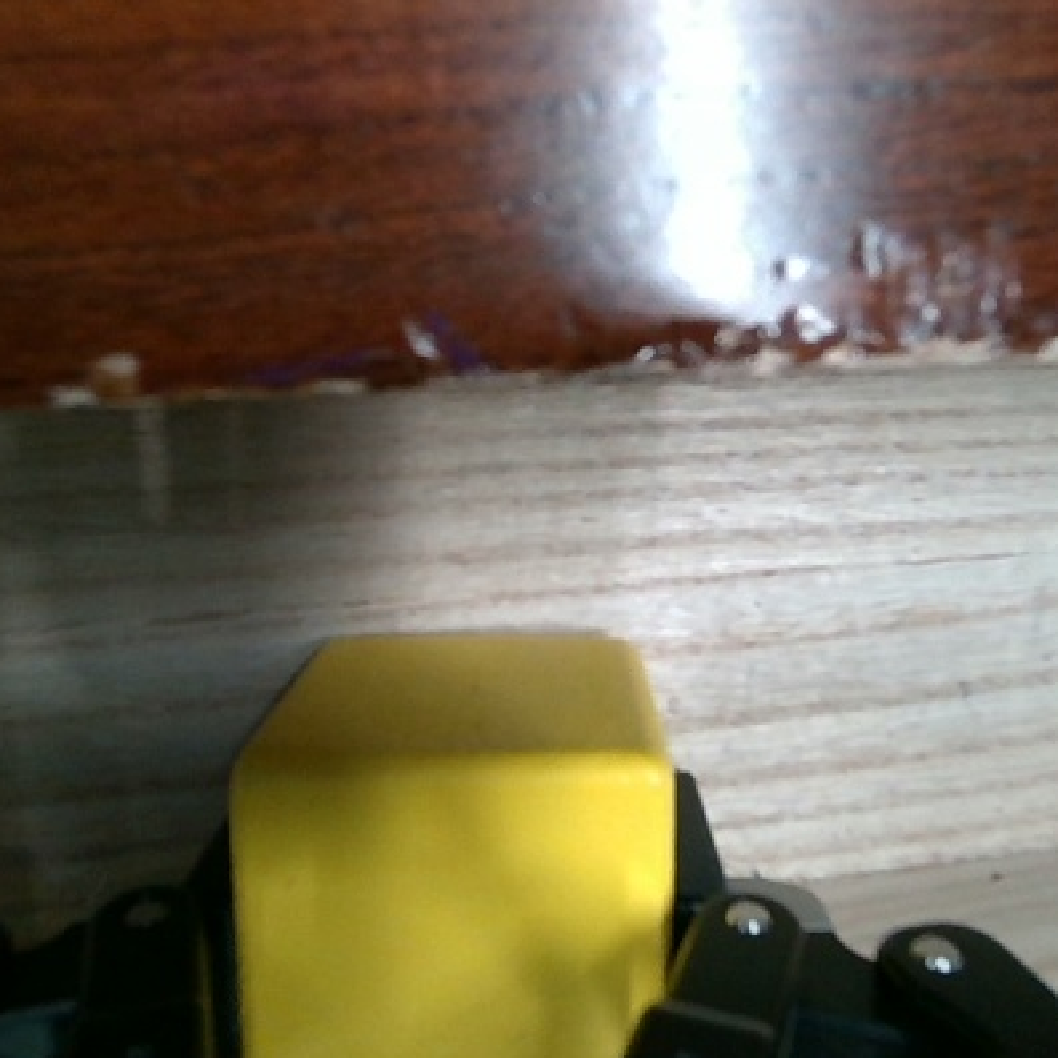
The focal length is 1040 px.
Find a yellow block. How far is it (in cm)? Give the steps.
Pixel: (451, 800)
Edge pixels: (235, 860), (672, 860)
Size in pixels = 672 − 235 = 437 px
Physical size ≈ 5.1 cm
Depth = focal length × physical size ÷ size in pixels = 1040 × 5.1 ÷ 437 = 12.1 cm
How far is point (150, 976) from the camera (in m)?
0.104
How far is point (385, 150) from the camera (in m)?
0.071
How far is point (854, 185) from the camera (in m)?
0.075
